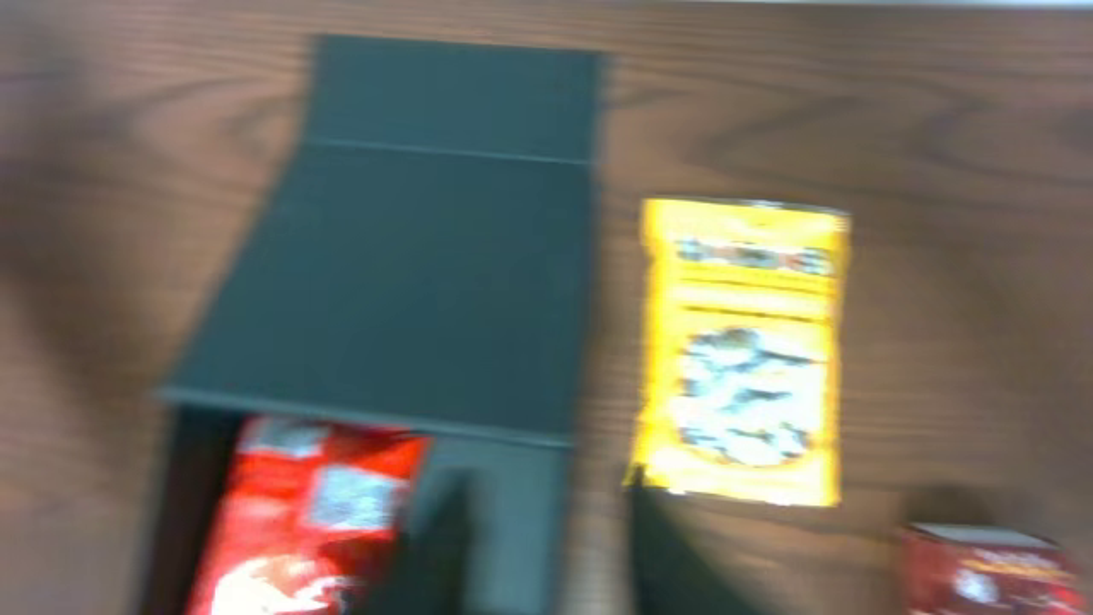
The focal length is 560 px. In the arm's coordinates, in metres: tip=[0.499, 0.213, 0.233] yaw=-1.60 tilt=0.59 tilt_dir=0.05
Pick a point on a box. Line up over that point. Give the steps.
Box: pixel (397, 316)
Going straight down, the gripper lands at: (560, 437)
Error right in the picture: about -0.090 m
Error up in the picture: about 0.061 m
Picture right, in the arm's axes = (cos(yaw), sin(yaw)) = (cos(-1.60), sin(-1.60)) = (-0.029, -1.000)
Picture up, in the arm's axes = (-sin(yaw), cos(yaw)) = (1.000, -0.029)
Move = error right * picture right + error up * picture up = -0.090 * (-0.029, -1.000) + 0.061 * (1.000, -0.029) = (0.064, 0.088) m
New position = tip + move = (0.499, 0.213) + (0.064, 0.088) = (0.563, 0.301) m
Length of the move = sqrt(0.064^2 + 0.088^2) = 0.109 m
Lined up before moving (within 0.02 m)? 0.109 >= 0.02, so no
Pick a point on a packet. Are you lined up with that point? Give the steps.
Packet: pixel (738, 421)
Going straight down, the gripper lands at: (560, 437)
Error right in the picture: about 0.104 m
Error up in the picture: about 0.005 m
Picture right, in the arm's axes = (cos(yaw), sin(yaw)) = (cos(-1.60), sin(-1.60)) = (-0.029, -1.000)
Picture up, in the arm's axes = (-sin(yaw), cos(yaw)) = (1.000, -0.029)
Move = error right * picture right + error up * picture up = 0.104 * (-0.029, -1.000) + 0.005 * (1.000, -0.029) = (0.002, -0.104) m
New position = tip + move = (0.499, 0.213) + (0.002, -0.104) = (0.501, 0.109) m
Length of the move = sqrt(0.002^2 + (-0.104)^2) = 0.104 m
Lined up (within 0.02 m)? 0.104 >= 0.02, so no
